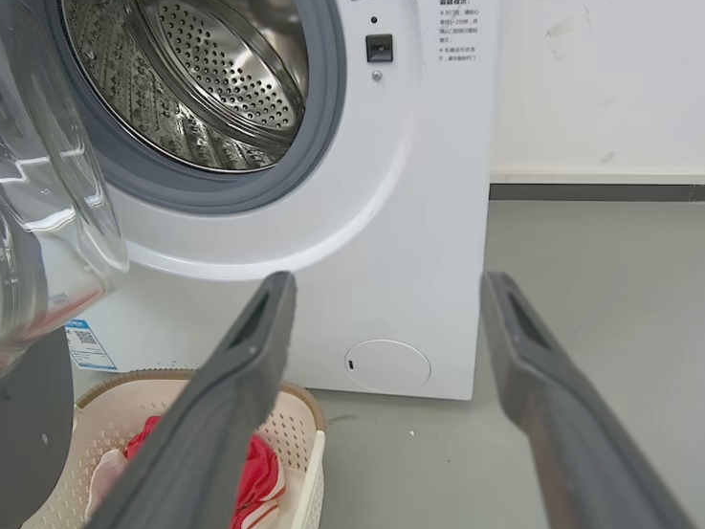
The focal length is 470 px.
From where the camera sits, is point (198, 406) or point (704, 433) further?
point (704, 433)

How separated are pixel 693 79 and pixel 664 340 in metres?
0.530

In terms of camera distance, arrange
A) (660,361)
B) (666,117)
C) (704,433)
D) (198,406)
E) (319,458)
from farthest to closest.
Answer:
1. (666,117)
2. (660,361)
3. (704,433)
4. (319,458)
5. (198,406)

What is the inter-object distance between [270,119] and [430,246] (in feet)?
1.645

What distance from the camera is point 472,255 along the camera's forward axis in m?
0.489

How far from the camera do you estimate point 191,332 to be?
0.655 m

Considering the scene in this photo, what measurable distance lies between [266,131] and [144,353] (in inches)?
17.19

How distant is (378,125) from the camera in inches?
17.34

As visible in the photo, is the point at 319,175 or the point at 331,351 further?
the point at 331,351

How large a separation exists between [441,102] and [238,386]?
1.193 feet

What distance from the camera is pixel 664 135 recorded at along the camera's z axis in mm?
941

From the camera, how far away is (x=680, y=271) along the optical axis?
0.840 metres

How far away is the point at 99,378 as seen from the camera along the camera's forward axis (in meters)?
0.783

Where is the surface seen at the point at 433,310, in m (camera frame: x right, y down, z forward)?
(0.094, 0.053, 0.549)

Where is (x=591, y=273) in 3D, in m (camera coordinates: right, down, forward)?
(0.449, 0.016, 0.865)

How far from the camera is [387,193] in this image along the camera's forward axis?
46.3 centimetres

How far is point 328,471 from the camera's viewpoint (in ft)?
2.042

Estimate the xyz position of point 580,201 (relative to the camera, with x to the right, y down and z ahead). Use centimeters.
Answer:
(52.4, -14.7, 106.2)

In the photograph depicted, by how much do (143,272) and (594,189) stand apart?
0.938 meters

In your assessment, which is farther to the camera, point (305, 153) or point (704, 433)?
point (704, 433)

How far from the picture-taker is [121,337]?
695 millimetres

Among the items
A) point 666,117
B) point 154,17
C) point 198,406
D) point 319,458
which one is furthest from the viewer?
point 666,117

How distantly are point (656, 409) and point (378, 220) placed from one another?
489mm
